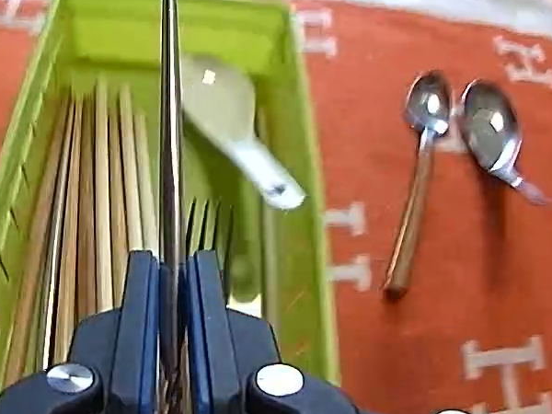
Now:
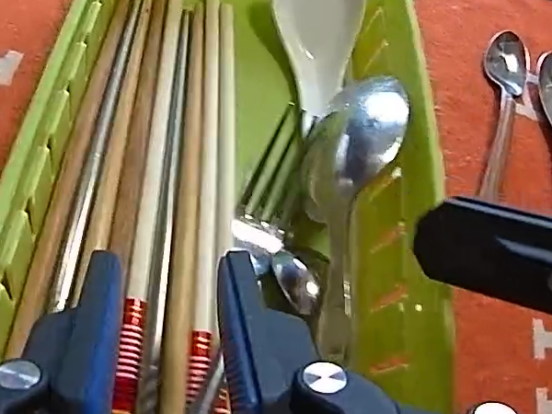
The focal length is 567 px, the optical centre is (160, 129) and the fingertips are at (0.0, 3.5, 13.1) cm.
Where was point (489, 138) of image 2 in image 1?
[409, 183]
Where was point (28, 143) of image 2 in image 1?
out of view
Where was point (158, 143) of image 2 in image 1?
[104, 240]
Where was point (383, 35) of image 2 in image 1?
[282, 116]
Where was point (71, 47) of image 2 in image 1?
[11, 174]
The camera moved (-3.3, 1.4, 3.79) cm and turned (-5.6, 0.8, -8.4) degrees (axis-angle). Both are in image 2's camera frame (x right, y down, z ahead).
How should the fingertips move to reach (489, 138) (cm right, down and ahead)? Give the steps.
Match in image 1: (409, 183)
Lens distortion: too large to triangulate
Estimated depth ≈ 23.0 cm
Right of the camera ≈ 15.2 cm
Down from the camera ≈ 0.4 cm
Offset = (right, down, depth) - fingertips = (15.2, 0.4, 23.0) - (0.0, 3.5, 13.1) = (15.2, -3.1, 9.9) cm
Between the fingers? no
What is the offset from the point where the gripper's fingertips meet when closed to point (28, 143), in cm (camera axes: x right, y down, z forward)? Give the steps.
Match in image 1: out of view, so can't triangulate
Estimated depth ≈ 13.4 cm
Right of the camera = (x - centre x) * depth / focal length = (28 - 160) * 13.4 / 567 = -3.1 cm
Down from the camera = (y - centre y) * depth / focal length = (143 - 129) * 13.4 / 567 = 0.3 cm
Offset = (right, down, depth) - fingertips = (-3.1, 0.3, 13.4) - (0.0, 3.5, 13.1) = (-3.1, -3.2, 0.3) cm
Between the fingers? no
